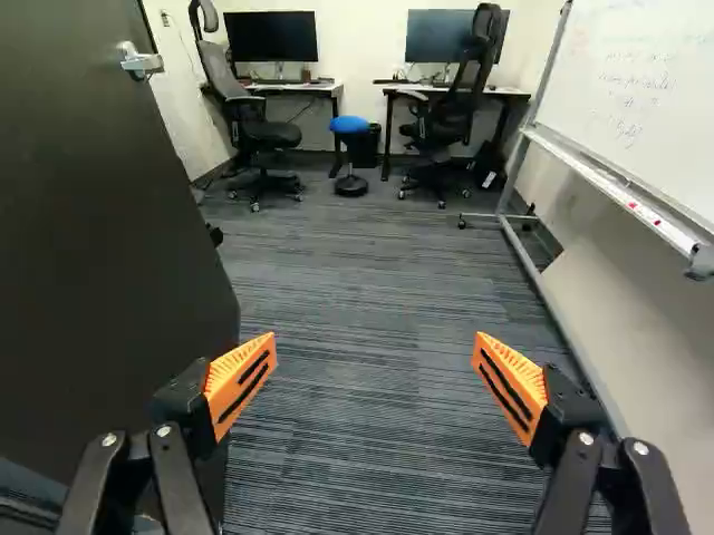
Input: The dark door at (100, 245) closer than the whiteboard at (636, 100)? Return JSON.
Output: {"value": true}
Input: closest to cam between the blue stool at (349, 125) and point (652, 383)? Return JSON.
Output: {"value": "point (652, 383)"}
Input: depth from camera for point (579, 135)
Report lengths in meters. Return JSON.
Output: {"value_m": 1.163}
